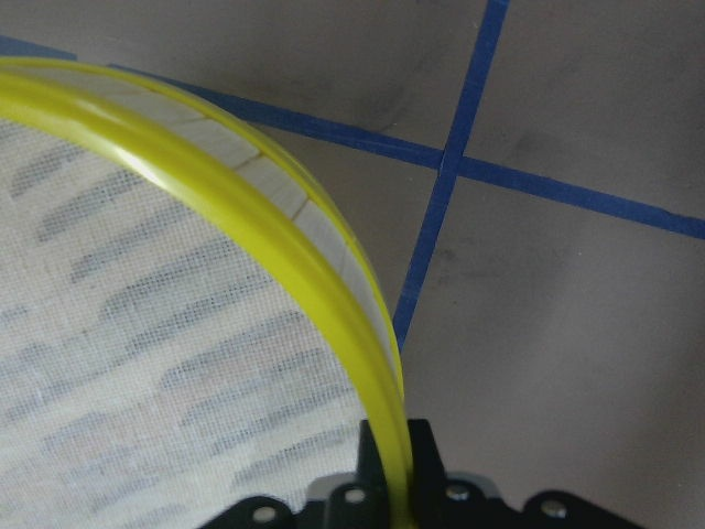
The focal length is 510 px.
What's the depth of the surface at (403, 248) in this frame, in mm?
273mm or so.

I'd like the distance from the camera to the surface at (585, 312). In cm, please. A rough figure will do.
I'd say 28cm.

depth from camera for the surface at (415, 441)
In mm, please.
Roughly 141mm.

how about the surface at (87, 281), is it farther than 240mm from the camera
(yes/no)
no

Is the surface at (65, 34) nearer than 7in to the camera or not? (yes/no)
no

